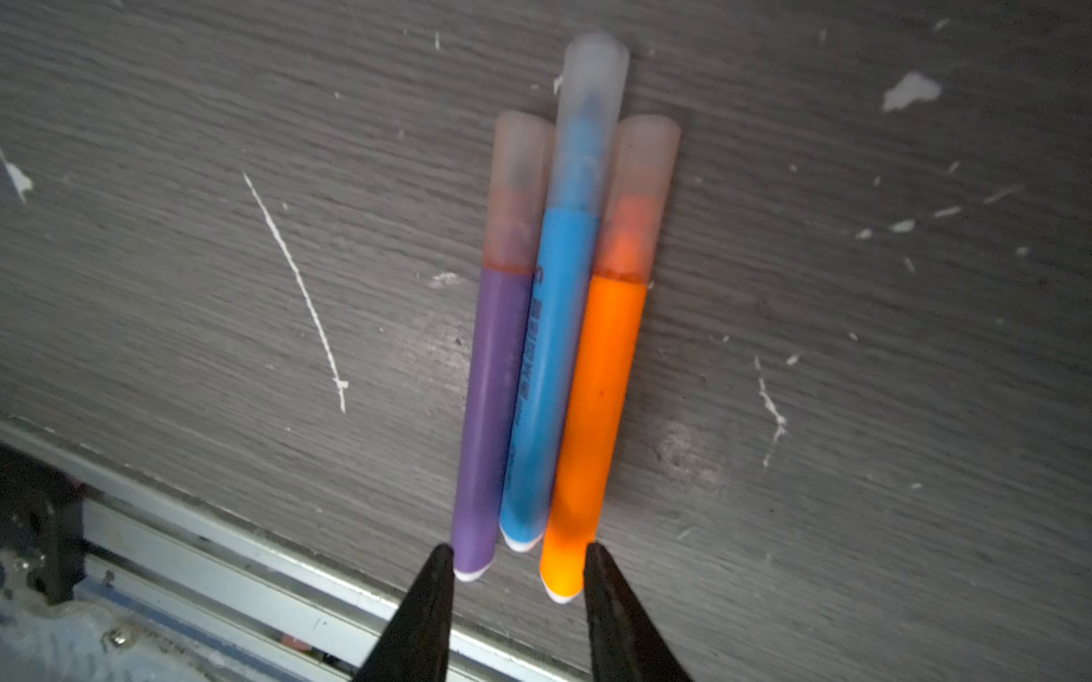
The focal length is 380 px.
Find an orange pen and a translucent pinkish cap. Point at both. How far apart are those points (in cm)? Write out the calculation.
Orange pen: at (646, 140), depth ≈ 8.7 cm
Translucent pinkish cap: at (521, 140), depth ≈ 9.3 cm
Offset in the image plane ≈ 2.9 cm
Depth offset = 9.3 - 8.7 = 0.6 cm
Distance = sqrt(offset in the image plane^2 + depth offset^2) = sqrt(2.9^2 + 0.6^2) = 3.0 cm
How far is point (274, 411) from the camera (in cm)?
14.2
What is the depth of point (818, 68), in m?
0.088
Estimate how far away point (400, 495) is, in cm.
14.0
